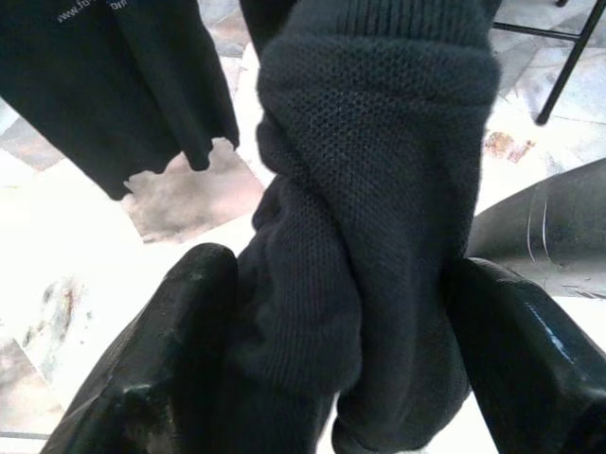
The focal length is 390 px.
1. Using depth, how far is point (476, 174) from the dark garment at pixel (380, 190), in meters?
0.026 m
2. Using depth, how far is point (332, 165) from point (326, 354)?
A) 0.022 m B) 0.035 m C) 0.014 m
B)
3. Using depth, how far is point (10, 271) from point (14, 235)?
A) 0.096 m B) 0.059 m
A)
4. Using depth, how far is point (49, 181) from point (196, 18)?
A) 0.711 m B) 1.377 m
A)
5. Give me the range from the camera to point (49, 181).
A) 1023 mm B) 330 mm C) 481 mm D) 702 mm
A)
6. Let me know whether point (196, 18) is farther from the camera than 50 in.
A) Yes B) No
B)
